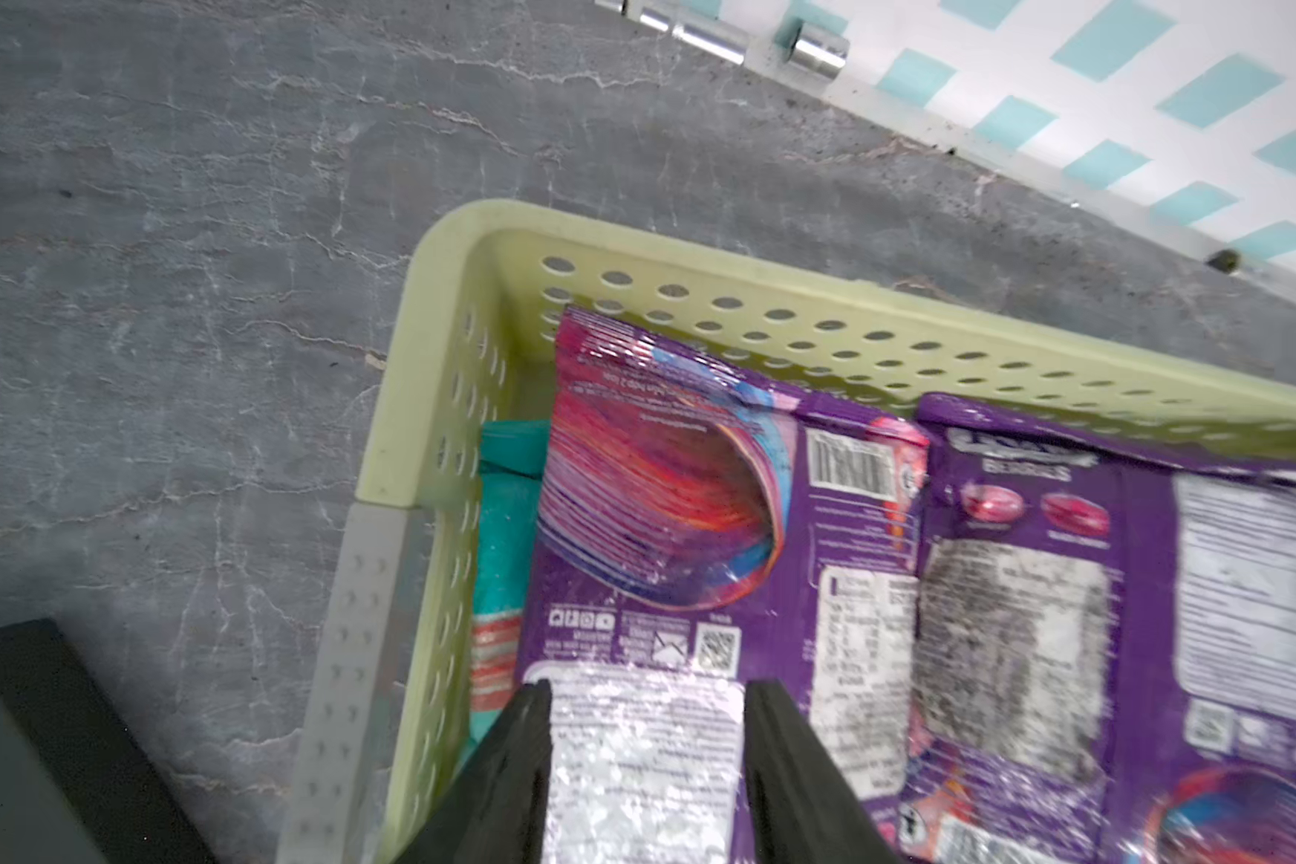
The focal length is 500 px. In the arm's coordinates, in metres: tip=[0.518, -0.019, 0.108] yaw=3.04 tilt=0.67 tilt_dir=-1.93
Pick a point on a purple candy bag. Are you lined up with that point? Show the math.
Purple candy bag: pixel (685, 599)
Spot straight below the gripper: (614, 668)
Error right in the image ≈ 0.018 m
Error up in the image ≈ 0.016 m
Image right, in the arm's axes = (cos(yaw), sin(yaw)) = (cos(3.04), sin(3.04)) = (-0.995, 0.101)
Image up, in the arm's axes = (-sin(yaw), cos(yaw)) = (-0.101, -0.995)
Move = error right × image right + error up × image up = 0.018 × (-0.995, 0.101) + 0.016 × (-0.101, -0.995) = (-0.020, -0.014) m
Target = tip + move = (0.518, -0.019) + (-0.020, -0.014) = (0.498, -0.033) m
Distance to move = √((-0.020)² + (-0.014)²) = 0.024 m
Lined up (within 0.02 m)? 0.024 ≥ 0.02, so no
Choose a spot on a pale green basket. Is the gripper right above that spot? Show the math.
Pale green basket: pixel (506, 261)
Spot straight below the gripper: (614, 668)
Error right in the image ≈ -0.030 m
Error up in the image ≈ 0.093 m
Image right, in the arm's axes = (cos(yaw), sin(yaw)) = (cos(3.04), sin(3.04)) = (-0.995, 0.101)
Image up, in the arm's axes = (-sin(yaw), cos(yaw)) = (-0.101, -0.995)
Move = error right × image right + error up × image up = -0.030 × (-0.995, 0.101) + 0.093 × (-0.101, -0.995) = (0.020, -0.096) m
Target = tip + move = (0.518, -0.019) + (0.020, -0.096) = (0.538, -0.115) m
Distance to move = √(0.020² + (-0.096)²) = 0.098 m
Lined up (within 0.02 m)? 0.098 ≥ 0.02, so no
